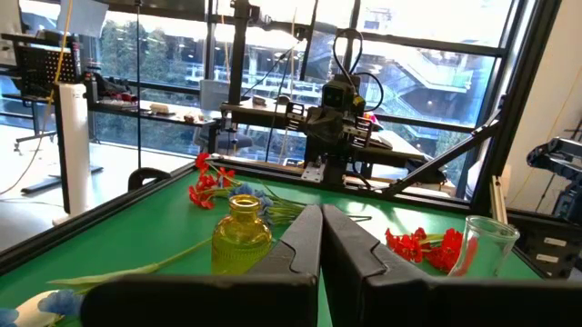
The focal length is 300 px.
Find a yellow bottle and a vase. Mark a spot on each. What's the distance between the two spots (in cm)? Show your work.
Yellow bottle: pixel (241, 235), depth ≈ 31.1 cm
Vase: pixel (489, 236), depth ≈ 28.9 cm
Offset across the image ≈ 24.9 cm
Depth offset = 31.1 - 28.9 = 2.2 cm
Distance = √(offset across the image² + depth offset²) = √(24.9² + 2.2²) = 25.0 cm
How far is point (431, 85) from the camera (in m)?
3.449
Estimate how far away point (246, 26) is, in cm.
113.8
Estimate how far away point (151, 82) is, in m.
3.530
